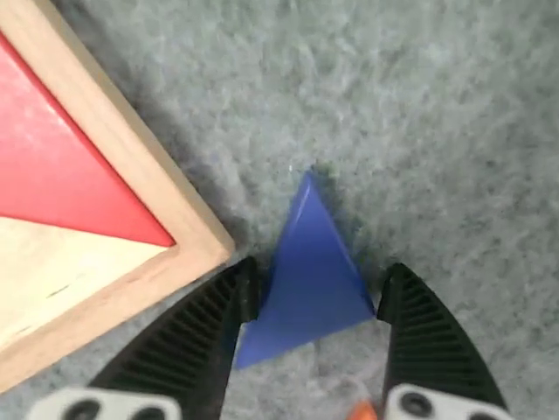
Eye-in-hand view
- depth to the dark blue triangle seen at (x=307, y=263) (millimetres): 111
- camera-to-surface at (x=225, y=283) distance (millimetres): 109
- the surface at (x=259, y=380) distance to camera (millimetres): 135
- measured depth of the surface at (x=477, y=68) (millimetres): 101
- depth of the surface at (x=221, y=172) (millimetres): 109
